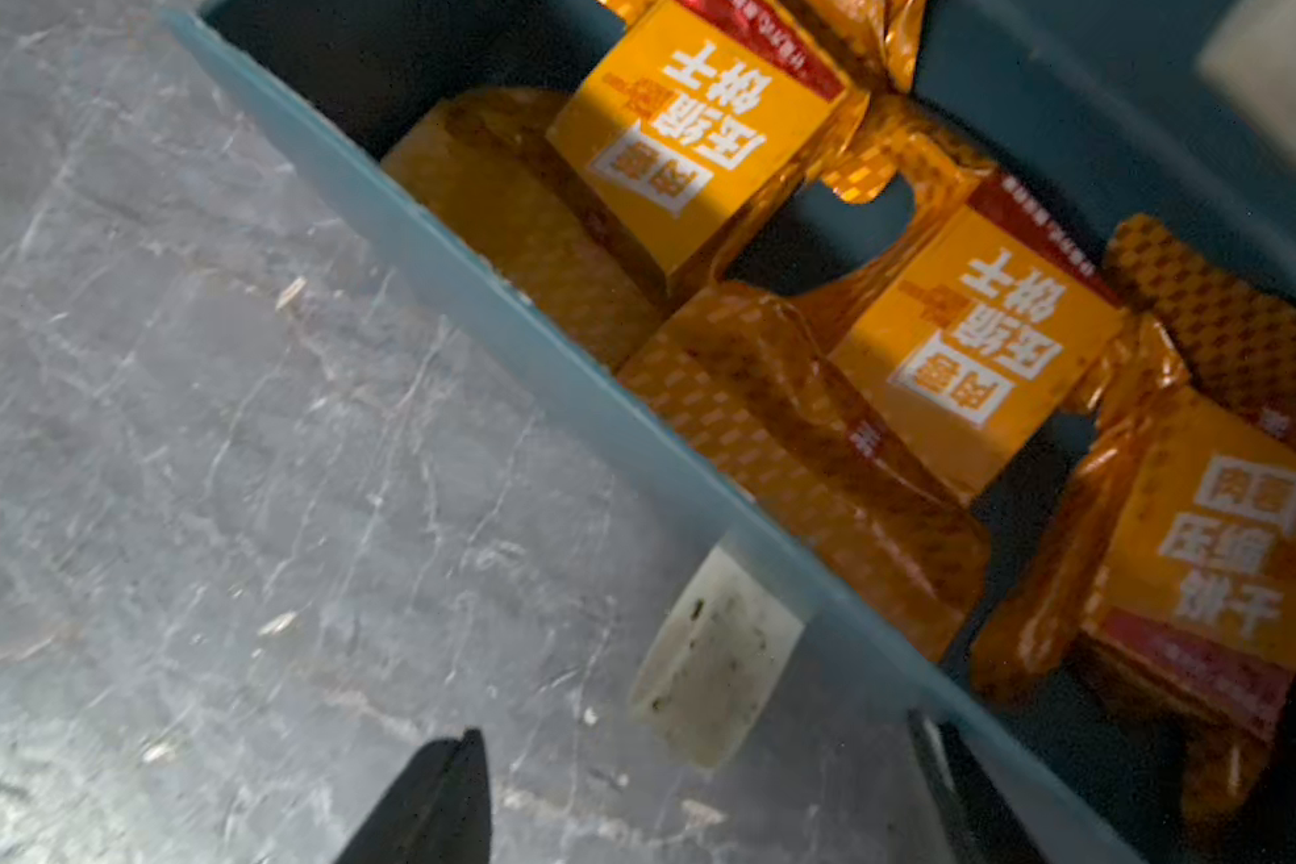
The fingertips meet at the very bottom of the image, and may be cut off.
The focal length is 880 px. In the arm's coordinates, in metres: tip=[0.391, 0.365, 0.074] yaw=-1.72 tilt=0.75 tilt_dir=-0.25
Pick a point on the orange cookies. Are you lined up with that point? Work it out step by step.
Orange cookies: at (705, 121)
Going straight down, the gripper lands at: (648, 727)
Gap right in the image ≈ 0.007 m
Gap up in the image ≈ 0.094 m
Image right, in the arm's axes = (cos(yaw), sin(yaw)) = (cos(-1.72), sin(-1.72)) = (-0.149, -0.989)
Image up, in the arm's axes = (-sin(yaw), cos(yaw)) = (0.989, -0.149)
Move = gap right * image right + gap up * image up = 0.007 * (-0.149, -0.989) + 0.094 * (0.989, -0.149) = (0.092, -0.021) m
Goal = tip + move = (0.391, 0.365) + (0.092, -0.021) = (0.483, 0.344) m
Length of the move = sqrt(0.092^2 + (-0.021)^2) = 0.094 m
Lined up (within 0.02 m)? 0.094 >= 0.02, so no
